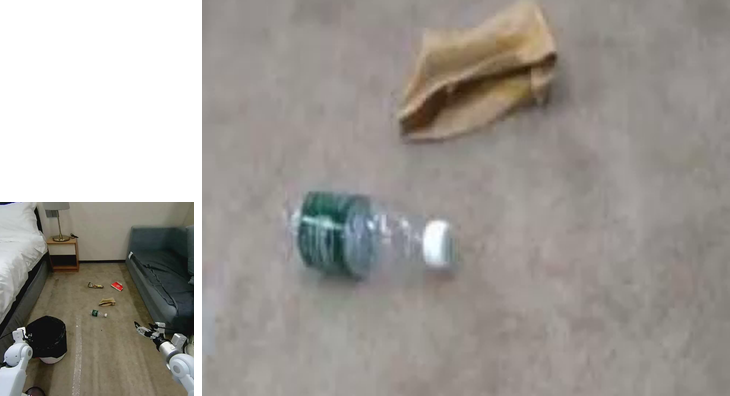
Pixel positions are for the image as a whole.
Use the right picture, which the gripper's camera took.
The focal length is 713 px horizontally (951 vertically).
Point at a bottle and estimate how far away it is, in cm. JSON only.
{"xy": [367, 237], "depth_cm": 66.4}
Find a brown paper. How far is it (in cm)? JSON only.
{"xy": [479, 72], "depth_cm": 75.3}
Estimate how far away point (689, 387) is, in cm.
52.5
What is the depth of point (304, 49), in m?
1.00
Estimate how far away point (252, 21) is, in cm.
110.6
